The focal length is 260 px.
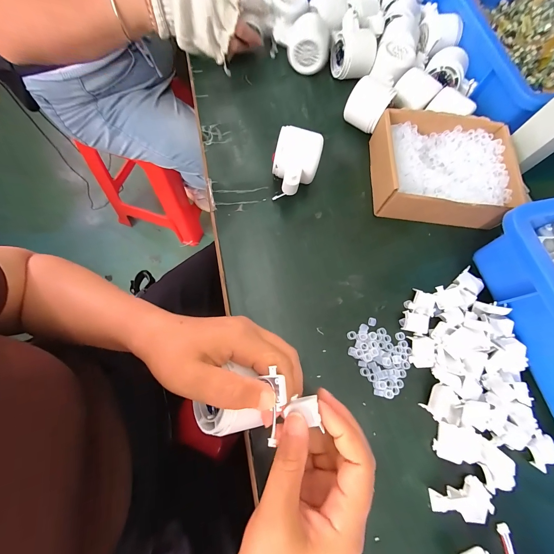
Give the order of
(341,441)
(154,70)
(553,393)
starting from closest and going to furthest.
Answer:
(341,441) < (553,393) < (154,70)

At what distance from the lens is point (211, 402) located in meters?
0.174

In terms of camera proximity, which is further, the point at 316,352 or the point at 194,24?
the point at 194,24

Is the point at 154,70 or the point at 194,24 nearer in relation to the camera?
the point at 194,24

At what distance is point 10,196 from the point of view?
120.2 cm

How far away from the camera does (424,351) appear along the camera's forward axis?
0.283 meters

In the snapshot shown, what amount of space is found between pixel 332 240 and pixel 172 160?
474 mm

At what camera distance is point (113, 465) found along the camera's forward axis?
284 mm

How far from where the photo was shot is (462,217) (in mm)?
328

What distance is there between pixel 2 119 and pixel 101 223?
2.449 feet

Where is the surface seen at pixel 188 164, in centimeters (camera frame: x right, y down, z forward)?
(-20.8, -26.3, 61.2)

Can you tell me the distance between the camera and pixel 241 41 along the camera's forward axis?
0.386m

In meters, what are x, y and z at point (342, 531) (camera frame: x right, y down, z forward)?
(0.038, 0.148, 0.152)

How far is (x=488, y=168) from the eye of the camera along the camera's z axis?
0.342 m

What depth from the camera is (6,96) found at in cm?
120.6

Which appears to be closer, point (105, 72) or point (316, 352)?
point (316, 352)

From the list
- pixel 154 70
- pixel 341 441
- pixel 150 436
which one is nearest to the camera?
pixel 341 441

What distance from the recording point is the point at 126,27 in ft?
1.207

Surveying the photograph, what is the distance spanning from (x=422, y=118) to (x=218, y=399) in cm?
41.3

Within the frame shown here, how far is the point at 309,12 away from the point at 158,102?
1.148 feet

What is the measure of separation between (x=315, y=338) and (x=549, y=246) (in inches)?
10.51

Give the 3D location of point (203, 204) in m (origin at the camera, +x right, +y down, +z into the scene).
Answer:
(-0.282, -0.279, 1.008)

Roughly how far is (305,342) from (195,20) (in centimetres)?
44.7
